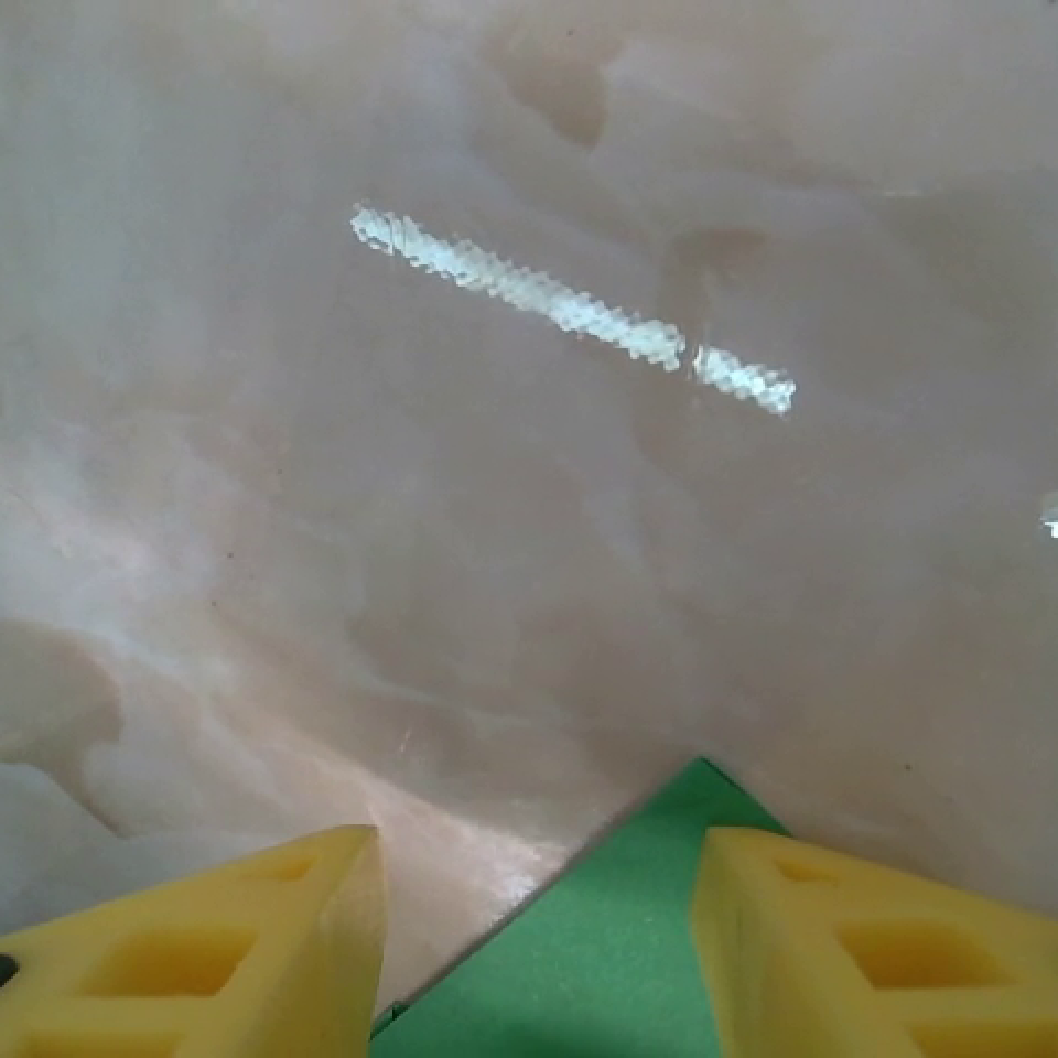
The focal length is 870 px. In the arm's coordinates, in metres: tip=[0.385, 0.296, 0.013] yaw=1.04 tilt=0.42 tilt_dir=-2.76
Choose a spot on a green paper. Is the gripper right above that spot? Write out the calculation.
Green paper: at (589, 975)
Going straight down, the gripper lands at: (559, 847)
Offset right in the picture: about 0.003 m
Offset up in the picture: about -0.015 m
Picture right, in the arm's axes = (cos(yaw), sin(yaw)) = (cos(1.04), sin(1.04)) = (0.506, 0.862)
Picture up, in the arm's axes = (-sin(yaw), cos(yaw)) = (-0.862, 0.506)
Move = offset right * picture right + offset up * picture up = 0.003 * (0.506, 0.862) + (-0.015) * (-0.862, 0.506) = (0.014, -0.005) m
Goal = tip + move = (0.385, 0.296) + (0.014, -0.005) = (0.399, 0.291) m
Distance to move = sqrt(0.014^2 + (-0.005)^2) = 0.015 m
Lined up (within 0.02 m)? 0.015 < 0.02, so yes
